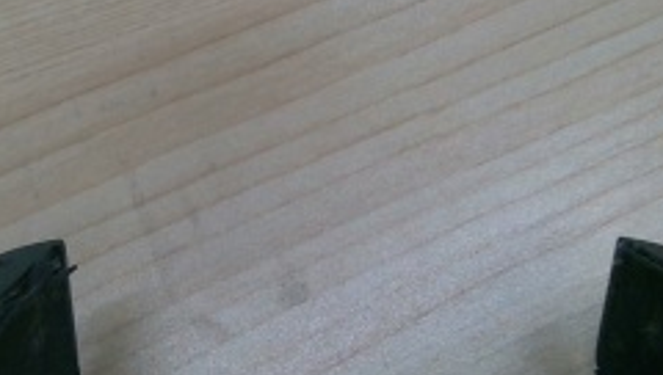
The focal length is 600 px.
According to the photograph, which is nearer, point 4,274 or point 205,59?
point 4,274

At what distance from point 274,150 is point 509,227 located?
48 millimetres

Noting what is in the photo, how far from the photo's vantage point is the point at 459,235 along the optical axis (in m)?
0.115

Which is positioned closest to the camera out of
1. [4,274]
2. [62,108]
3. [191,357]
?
[4,274]

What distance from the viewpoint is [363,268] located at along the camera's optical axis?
0.363ft

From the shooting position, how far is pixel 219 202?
0.115m

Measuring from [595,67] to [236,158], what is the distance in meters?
0.079

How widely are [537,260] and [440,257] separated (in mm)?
18

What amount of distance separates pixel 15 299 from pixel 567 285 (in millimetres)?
92

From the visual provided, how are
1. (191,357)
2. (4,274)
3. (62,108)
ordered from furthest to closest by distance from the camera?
1. (62,108)
2. (191,357)
3. (4,274)

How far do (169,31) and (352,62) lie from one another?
0.042 m

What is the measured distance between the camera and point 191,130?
0.122 metres

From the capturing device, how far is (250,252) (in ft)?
0.363

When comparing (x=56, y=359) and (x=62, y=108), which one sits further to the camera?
(x=62, y=108)

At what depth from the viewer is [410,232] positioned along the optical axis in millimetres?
115

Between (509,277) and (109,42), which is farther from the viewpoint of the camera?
(109,42)

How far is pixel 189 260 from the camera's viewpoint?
10.9 cm

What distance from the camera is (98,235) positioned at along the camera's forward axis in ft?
0.362

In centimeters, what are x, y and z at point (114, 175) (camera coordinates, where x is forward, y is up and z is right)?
(11.7, 0.3, -4.4)

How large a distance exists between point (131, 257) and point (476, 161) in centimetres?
7.0

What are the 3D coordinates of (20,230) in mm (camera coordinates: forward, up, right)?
(110, -8, -60)

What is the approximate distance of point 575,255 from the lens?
0.115 meters

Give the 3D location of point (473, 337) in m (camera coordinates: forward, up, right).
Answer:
(0.106, -0.026, 0.025)
